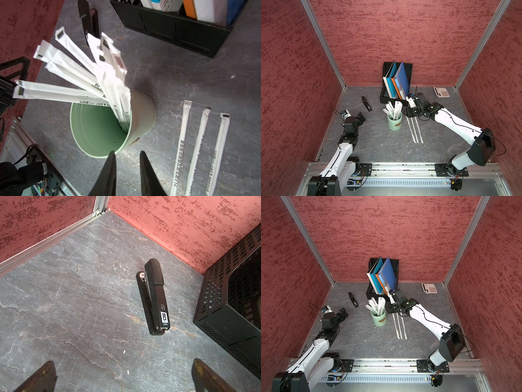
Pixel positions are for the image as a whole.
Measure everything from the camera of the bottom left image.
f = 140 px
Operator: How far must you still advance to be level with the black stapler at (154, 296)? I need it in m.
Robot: About 0.174 m.
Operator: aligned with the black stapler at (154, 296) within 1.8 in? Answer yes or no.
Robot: No.
